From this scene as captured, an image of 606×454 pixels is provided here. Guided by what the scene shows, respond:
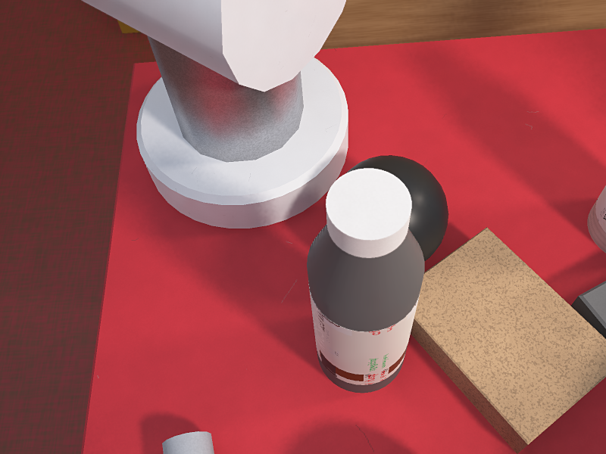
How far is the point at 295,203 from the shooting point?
38.2cm

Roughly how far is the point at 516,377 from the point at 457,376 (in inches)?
1.14

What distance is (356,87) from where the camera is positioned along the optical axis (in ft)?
1.475

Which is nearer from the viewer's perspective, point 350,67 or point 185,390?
point 185,390

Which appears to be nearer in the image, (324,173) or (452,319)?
(452,319)

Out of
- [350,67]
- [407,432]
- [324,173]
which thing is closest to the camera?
[407,432]

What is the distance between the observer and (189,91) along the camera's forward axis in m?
0.332

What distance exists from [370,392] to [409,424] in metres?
0.026

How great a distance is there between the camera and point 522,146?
0.414m

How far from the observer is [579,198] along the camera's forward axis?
15.40 inches

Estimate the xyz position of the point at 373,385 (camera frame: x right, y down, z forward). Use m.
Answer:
(0.037, 0.083, 0.328)

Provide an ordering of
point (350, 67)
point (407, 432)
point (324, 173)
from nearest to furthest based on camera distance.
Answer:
1. point (407, 432)
2. point (324, 173)
3. point (350, 67)

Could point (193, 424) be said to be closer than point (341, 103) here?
Yes

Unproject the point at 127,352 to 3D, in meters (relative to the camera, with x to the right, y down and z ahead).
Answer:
(-0.100, 0.071, 0.357)

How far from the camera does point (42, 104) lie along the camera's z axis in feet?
5.103

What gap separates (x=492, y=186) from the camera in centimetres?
40.0

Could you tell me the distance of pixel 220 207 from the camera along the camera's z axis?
1.216ft

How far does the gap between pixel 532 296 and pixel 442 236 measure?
57 mm

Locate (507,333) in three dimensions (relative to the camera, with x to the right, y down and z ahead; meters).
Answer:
(0.106, 0.055, 0.325)

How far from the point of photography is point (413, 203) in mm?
323

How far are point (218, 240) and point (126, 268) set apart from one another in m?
0.059

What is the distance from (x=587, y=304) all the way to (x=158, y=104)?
0.923 feet

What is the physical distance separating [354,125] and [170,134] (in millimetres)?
125
